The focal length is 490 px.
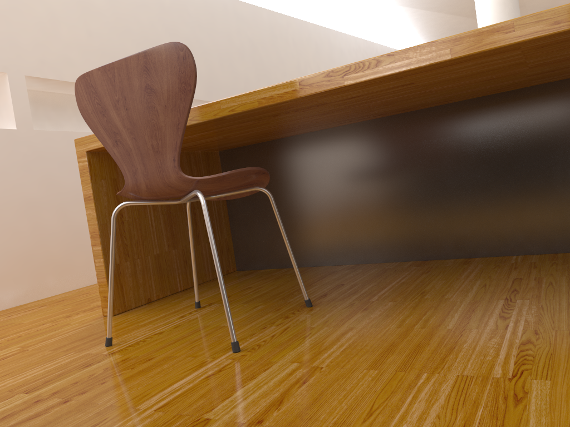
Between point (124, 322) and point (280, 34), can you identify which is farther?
point (280, 34)

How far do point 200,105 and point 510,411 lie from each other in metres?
1.06

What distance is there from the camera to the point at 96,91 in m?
1.20

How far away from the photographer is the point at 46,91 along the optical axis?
266cm

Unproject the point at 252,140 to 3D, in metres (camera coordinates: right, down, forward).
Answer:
(-0.13, -0.30, 2.03)

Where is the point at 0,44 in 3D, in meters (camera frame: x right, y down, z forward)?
(-1.29, -0.77, 2.24)

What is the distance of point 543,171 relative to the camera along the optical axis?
5.33 feet

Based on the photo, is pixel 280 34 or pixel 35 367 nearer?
pixel 35 367

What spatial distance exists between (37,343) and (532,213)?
5.27 ft

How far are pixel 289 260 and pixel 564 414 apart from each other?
60.9 inches

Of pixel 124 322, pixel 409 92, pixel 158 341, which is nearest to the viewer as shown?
pixel 158 341

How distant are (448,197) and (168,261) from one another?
1.08m

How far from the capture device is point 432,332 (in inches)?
40.1

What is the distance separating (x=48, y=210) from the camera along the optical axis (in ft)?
7.76

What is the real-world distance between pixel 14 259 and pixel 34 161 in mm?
471

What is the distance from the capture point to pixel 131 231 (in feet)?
5.78

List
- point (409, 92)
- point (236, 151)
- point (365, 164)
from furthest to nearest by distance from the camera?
point (236, 151) > point (365, 164) > point (409, 92)

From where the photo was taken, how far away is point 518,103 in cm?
164

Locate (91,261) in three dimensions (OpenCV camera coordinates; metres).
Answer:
(-1.00, 0.25, 2.54)

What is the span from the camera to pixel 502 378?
76 cm

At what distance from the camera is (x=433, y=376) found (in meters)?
0.80

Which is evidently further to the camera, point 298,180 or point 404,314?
point 298,180

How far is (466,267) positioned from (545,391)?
0.95m
